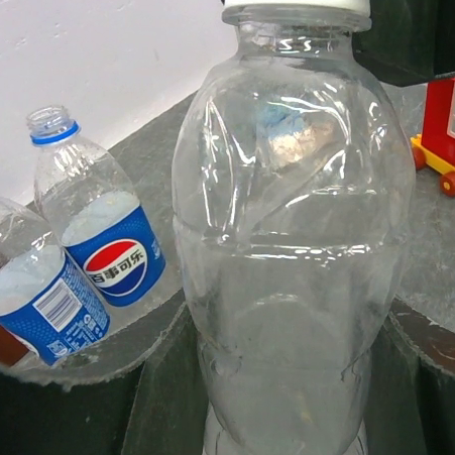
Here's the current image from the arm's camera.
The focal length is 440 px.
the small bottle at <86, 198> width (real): 6.4 cm.
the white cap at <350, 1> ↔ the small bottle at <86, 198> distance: 28.1 cm.
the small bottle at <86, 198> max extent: 16.6 cm.
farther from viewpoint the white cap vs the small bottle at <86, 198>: The small bottle.
